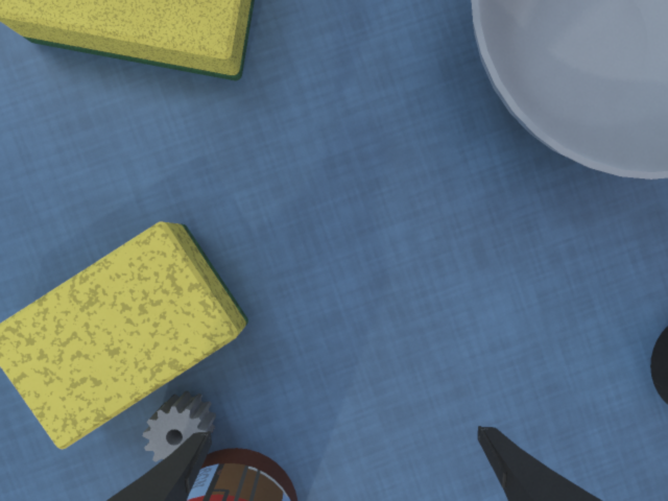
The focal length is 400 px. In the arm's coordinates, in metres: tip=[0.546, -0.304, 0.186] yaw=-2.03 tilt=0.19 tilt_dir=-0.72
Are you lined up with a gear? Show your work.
Gear: at (181, 419)
Spot straight below the gripper: (331, 340)
Error right in the picture ≈ -0.076 m
Error up in the picture ≈ -0.031 m
Picture right, in the arm's axes = (cos(yaw), sin(yaw)) = (cos(-2.03), sin(-2.03)) = (-0.443, -0.896)
Picture up, in the arm's axes = (-sin(yaw), cos(yaw)) = (0.896, -0.443)
Move = error right * picture right + error up * picture up = -0.076 * (-0.443, -0.896) + (-0.031) * (0.896, -0.443) = (0.006, 0.082) m
Target = tip + move = (0.546, -0.304) + (0.006, 0.082) = (0.552, -0.222) m
Distance to move = sqrt(0.006^2 + 0.082^2) = 0.082 m
Lined up (within 0.02 m)? 0.082 >= 0.02, so no
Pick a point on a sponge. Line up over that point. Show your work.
Sponge: at (118, 331)
Spot straight below the gripper: (331, 340)
Error right in the picture ≈ -0.099 m
Error up in the picture ≈ 0.016 m
Picture right, in the arm's axes = (cos(yaw), sin(yaw)) = (cos(-2.03), sin(-2.03)) = (-0.443, -0.896)
Picture up, in the arm's axes = (-sin(yaw), cos(yaw)) = (0.896, -0.443)
Move = error right * picture right + error up * picture up = -0.099 * (-0.443, -0.896) + 0.016 * (0.896, -0.443) = (0.058, 0.082) m
Target = tip + move = (0.546, -0.304) + (0.058, 0.082) = (0.604, -0.222) m
Distance to move = sqrt(0.058^2 + 0.082^2) = 0.100 m
Already lined up (within 0.02 m)? 0.100 >= 0.02, so no
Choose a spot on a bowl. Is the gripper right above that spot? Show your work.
Bowl: at (583, 77)
Spot straight below the gripper: (331, 340)
Error right in the picture ≈ 0.138 m
Error up in the picture ≈ 0.138 m
Picture right, in the arm's axes = (cos(yaw), sin(yaw)) = (cos(-2.03), sin(-2.03)) = (-0.443, -0.896)
Picture up, in the arm's axes = (-sin(yaw), cos(yaw)) = (0.896, -0.443)
Move = error right * picture right + error up * picture up = 0.138 * (-0.443, -0.896) + 0.138 * (0.896, -0.443) = (0.063, -0.185) m
Target = tip + move = (0.546, -0.304) + (0.063, -0.185) = (0.609, -0.489) m
Distance to move = sqrt(0.063^2 + (-0.185)^2) = 0.195 m
Lined up (within 0.02 m)? 0.195 >= 0.02, so no
